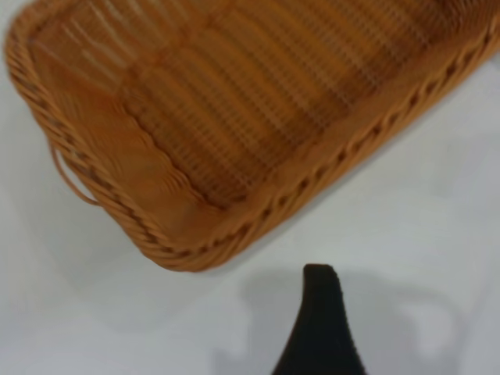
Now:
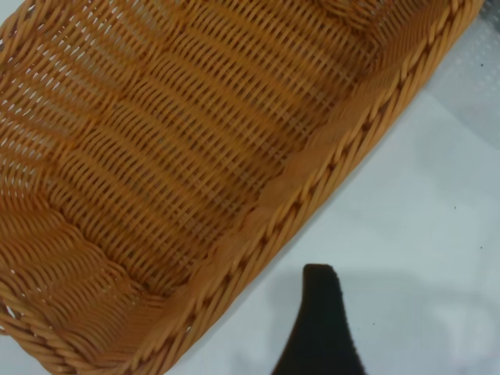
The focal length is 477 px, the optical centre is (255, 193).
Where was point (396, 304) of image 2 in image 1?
[432, 252]
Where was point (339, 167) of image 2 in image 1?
[420, 102]
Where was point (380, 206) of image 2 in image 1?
[432, 162]
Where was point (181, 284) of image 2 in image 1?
[239, 201]
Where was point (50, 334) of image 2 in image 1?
[136, 207]
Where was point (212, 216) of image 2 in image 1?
[275, 144]
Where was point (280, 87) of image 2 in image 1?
[358, 36]
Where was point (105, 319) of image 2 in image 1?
[174, 213]
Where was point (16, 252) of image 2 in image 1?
[104, 138]
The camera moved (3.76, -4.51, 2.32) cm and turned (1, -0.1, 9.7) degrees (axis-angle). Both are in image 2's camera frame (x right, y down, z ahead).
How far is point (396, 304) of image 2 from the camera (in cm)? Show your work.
Match in image 1: (432, 252)
Lens distortion: small
Without the rotation = (432, 252) rotated by (-1, 0.1, -9.7) degrees = (441, 230)
Disparity in y = 230 - 304 = -74 px
Pixels from centre = 230 - 193 = 37 px
Depth = (focal length * move down - pixels from centre * move ahead) / disparity = (477 * (-4.51) - 37 * 2.32) / (-74) = (-2151.27 - 85.84) / (-74) = -2237.11 / (-74) = 30.2 cm
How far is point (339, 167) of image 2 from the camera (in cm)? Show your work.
Match in image 1: (420, 102)
Lens distortion: small
Without the rotation = (420, 102) rotated by (-1, 0.1, -9.7) degrees = (403, 84)
Disparity in y = 84 - 167 = -83 px
Pixels from centre = 84 - 193 = -109 px
Depth = (focal length * move down - pixels from centre * move ahead) / disparity = (477 * (-4.51) - (-109) * 2.32) / (-83) = (-2151.27 - (-252.88)) / (-83) = -1898.39 / (-83) = 22.9 cm
